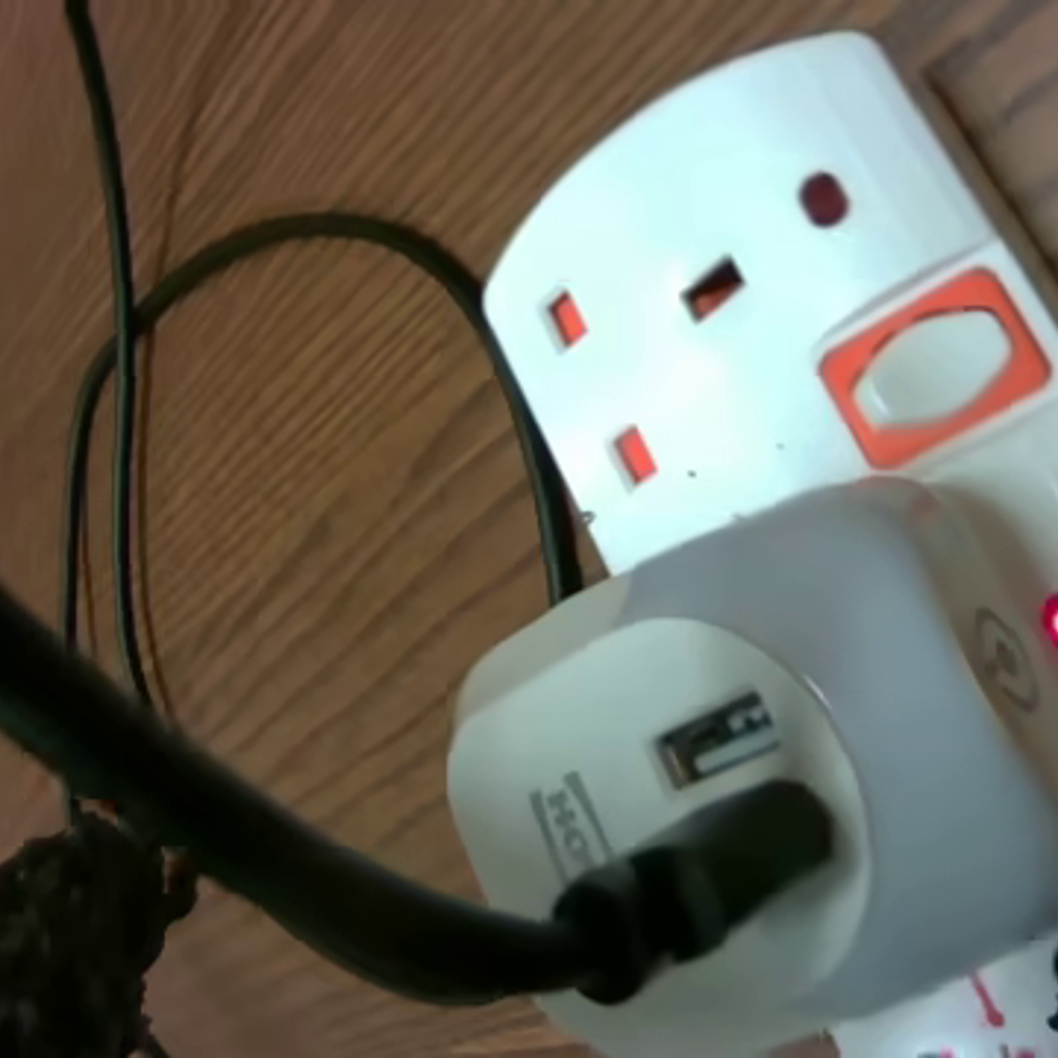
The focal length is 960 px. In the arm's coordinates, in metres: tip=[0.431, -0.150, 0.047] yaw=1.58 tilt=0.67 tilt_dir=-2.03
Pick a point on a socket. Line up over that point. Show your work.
Socket: at (871, 177)
Going straight down, the gripper lands at: (626, 872)
Offset right in the picture: about 0.009 m
Offset up in the picture: about 0.072 m
Picture right, in the arm's axes = (cos(yaw), sin(yaw)) = (cos(1.58), sin(1.58)) = (-0.009, 1.000)
Picture up, in the arm's axes = (-sin(yaw), cos(yaw)) = (-1.000, -0.009)
Move = offset right * picture right + offset up * picture up = 0.009 * (-0.009, 1.000) + 0.072 * (-1.000, -0.009) = (-0.072, 0.008) m
New position = tip + move = (0.431, -0.150) + (-0.072, 0.008) = (0.359, -0.142) m
Distance to move = sqrt((-0.072)^2 + 0.008^2) = 0.072 m
Lined up before moving (within 0.02 m)? 0.072 >= 0.02, so no
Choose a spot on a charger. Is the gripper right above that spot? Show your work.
Charger: at (709, 862)
Going straight down, the gripper lands at: (626, 872)
Offset right in the picture: about 0.020 m
Offset up in the picture: about 0.015 m
Picture right, in the arm's axes = (cos(yaw), sin(yaw)) = (cos(1.58), sin(1.58)) = (-0.009, 1.000)
Picture up, in the arm's axes = (-sin(yaw), cos(yaw)) = (-1.000, -0.009)
Move = offset right * picture right + offset up * picture up = 0.020 * (-0.009, 1.000) + 0.015 * (-1.000, -0.009) = (-0.015, 0.020) m
New position = tip + move = (0.431, -0.150) + (-0.015, 0.020) = (0.416, -0.130) m
Distance to move = sqrt((-0.015)^2 + 0.020^2) = 0.025 m
Lined up (within 0.02 m)? 0.025 >= 0.02, so no
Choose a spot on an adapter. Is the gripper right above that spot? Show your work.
Adapter: at (871, 677)
Going straight down, the gripper lands at: (626, 872)
Offset right in the picture: about 0.024 m
Offset up in the picture: about 0.024 m
Picture right, in the arm's axes = (cos(yaw), sin(yaw)) = (cos(1.58), sin(1.58)) = (-0.009, 1.000)
Picture up, in the arm's axes = (-sin(yaw), cos(yaw)) = (-1.000, -0.009)
Move = offset right * picture right + offset up * picture up = 0.024 * (-0.009, 1.000) + 0.024 * (-1.000, -0.009) = (-0.024, 0.024) m
New position = tip + move = (0.431, -0.150) + (-0.024, 0.024) = (0.407, -0.126) m
Distance to move = sqrt((-0.024)^2 + 0.024^2) = 0.034 m
Lined up (within 0.02 m)? 0.034 >= 0.02, so no
